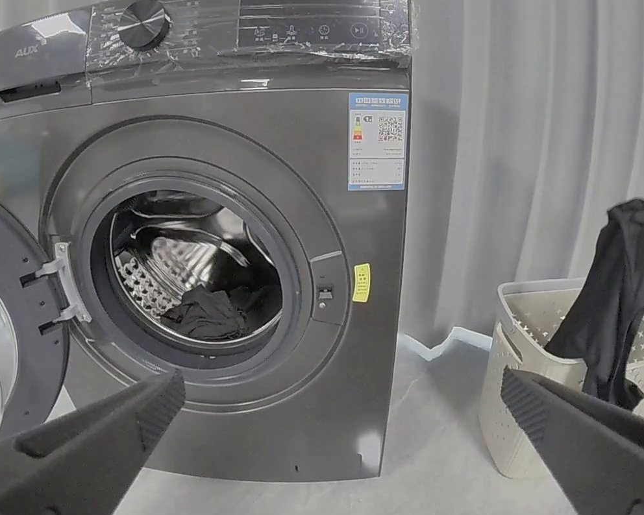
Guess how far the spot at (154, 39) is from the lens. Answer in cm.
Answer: 29.7 centimeters.
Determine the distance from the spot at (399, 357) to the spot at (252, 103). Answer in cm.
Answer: 88.5 centimeters.
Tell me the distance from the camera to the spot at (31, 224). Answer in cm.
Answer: 41.3 centimeters.
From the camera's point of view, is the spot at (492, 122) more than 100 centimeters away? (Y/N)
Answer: N.
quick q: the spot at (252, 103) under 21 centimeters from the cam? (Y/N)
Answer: N.
